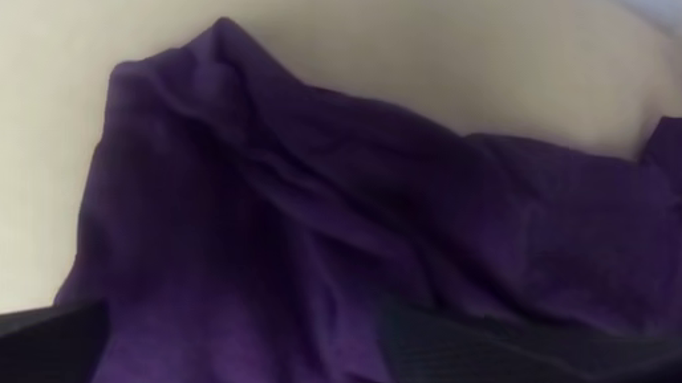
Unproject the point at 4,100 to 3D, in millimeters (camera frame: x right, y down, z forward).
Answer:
(-129, -37, 141)

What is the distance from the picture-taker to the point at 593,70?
1.117 feet

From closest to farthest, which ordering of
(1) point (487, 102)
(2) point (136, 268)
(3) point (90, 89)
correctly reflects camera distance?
1. (2) point (136, 268)
2. (3) point (90, 89)
3. (1) point (487, 102)

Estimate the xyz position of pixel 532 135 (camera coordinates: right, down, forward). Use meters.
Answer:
(0.122, -0.034, 0.268)

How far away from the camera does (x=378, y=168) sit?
0.600 feet

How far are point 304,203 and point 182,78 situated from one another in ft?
0.21

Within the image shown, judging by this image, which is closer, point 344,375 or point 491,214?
point 344,375

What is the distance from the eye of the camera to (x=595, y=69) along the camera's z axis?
1.124 ft

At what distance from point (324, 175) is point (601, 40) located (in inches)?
14.18

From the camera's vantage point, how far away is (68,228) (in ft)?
0.47

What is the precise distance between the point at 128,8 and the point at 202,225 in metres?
0.11

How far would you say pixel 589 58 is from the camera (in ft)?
1.13

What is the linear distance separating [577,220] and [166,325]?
226 mm

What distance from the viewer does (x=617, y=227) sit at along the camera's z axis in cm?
26.2

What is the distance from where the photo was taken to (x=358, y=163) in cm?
17.8

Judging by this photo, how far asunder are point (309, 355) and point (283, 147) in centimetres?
7.4

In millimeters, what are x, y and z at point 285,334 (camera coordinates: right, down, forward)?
(-17, 46, 142)

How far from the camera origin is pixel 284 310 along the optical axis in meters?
0.14

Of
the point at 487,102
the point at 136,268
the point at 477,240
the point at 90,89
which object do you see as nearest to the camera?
the point at 136,268

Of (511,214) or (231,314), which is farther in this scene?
(511,214)

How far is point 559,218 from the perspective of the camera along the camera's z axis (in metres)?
0.23
